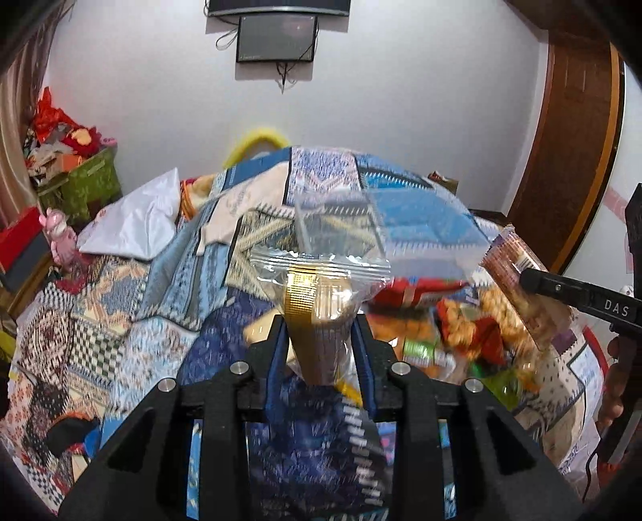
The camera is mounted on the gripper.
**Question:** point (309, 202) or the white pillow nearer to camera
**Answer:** Point (309, 202)

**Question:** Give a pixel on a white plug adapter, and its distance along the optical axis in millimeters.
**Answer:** The camera can't see the white plug adapter from here.

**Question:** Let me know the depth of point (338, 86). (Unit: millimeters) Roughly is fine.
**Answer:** 1119 millimeters

